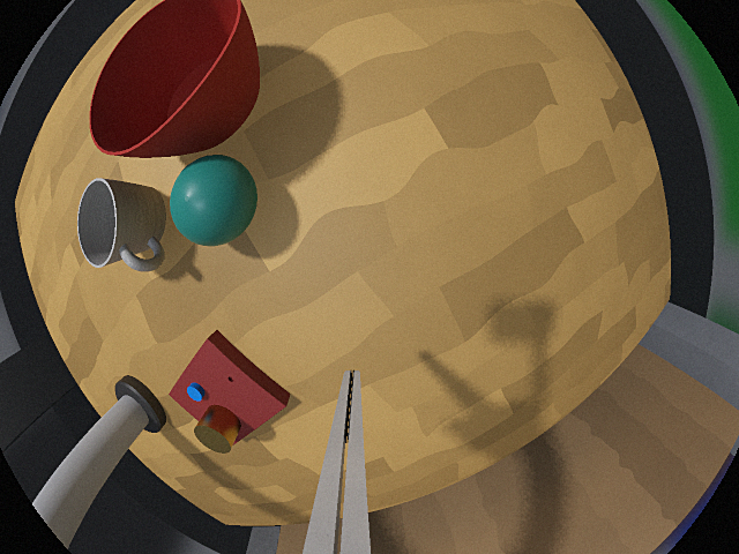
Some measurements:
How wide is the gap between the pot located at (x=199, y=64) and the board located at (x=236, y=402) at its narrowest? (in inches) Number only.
5.9
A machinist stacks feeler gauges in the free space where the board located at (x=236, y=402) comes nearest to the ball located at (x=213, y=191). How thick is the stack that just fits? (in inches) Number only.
3.3
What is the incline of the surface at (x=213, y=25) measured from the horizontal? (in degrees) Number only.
78
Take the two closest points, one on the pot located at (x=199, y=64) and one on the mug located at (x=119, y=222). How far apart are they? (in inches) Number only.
1.0
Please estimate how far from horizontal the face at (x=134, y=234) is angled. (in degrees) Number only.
86
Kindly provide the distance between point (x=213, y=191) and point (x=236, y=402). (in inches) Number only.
7.6
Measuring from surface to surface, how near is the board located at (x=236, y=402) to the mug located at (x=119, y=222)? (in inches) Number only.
2.9
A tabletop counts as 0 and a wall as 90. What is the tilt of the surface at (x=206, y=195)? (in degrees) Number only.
23
